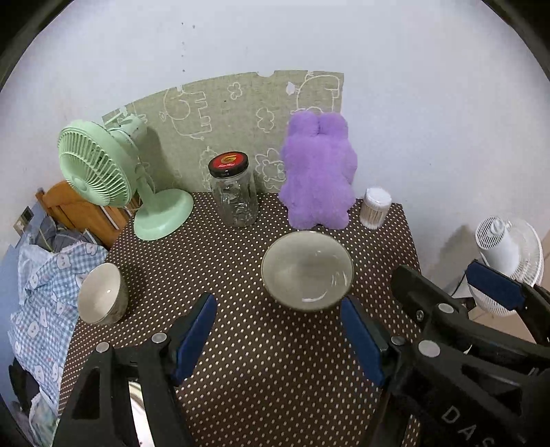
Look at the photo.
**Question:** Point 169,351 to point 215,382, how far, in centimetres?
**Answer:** roughly 24.2 centimetres

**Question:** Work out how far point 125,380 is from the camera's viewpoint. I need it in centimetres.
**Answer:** roughly 5.7 centimetres

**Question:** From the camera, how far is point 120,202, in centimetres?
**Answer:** roughly 32.0 centimetres

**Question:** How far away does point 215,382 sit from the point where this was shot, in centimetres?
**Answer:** roughly 24.2 centimetres

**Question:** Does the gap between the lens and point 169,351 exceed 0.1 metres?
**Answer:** no

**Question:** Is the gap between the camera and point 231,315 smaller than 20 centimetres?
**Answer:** no

